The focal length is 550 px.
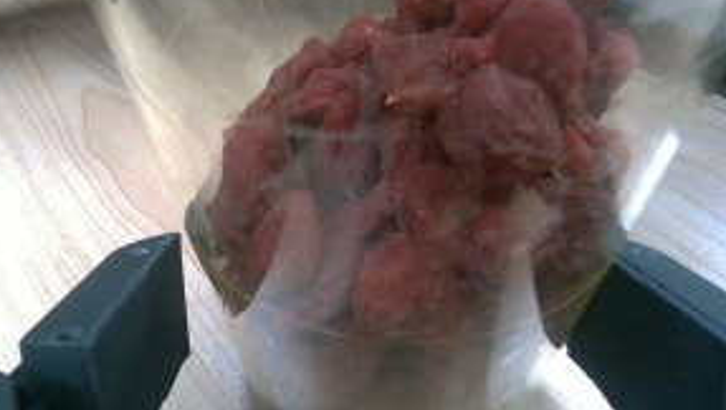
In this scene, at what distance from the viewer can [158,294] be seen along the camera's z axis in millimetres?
89

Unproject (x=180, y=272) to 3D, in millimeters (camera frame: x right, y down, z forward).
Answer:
(-35, 13, 103)

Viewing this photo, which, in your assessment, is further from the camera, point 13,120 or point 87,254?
point 13,120

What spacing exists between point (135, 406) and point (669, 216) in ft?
0.60

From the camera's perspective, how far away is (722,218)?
0.19 m

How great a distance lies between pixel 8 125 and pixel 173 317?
0.19 m

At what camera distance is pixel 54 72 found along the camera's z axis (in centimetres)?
26.1

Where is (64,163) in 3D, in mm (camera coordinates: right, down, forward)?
(-121, -17, 217)

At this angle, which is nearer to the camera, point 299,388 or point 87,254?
point 299,388

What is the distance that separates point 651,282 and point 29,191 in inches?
8.37

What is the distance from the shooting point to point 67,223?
0.642 ft

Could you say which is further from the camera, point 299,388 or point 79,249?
point 79,249

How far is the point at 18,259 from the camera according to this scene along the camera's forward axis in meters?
0.18

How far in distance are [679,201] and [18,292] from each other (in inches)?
9.03

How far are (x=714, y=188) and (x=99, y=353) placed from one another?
0.690ft

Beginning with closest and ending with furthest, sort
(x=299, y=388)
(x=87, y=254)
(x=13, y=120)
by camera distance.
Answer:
(x=299, y=388), (x=87, y=254), (x=13, y=120)

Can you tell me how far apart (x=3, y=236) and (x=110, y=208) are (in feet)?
0.12

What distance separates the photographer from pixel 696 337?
0.08 meters

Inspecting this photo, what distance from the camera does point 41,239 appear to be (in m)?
0.19

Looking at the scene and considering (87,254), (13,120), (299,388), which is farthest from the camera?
(13,120)

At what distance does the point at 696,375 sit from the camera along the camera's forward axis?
0.08m

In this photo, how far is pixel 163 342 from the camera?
91 mm

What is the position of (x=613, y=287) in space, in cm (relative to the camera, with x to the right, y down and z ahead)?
(4.1, 1.4, 9.2)
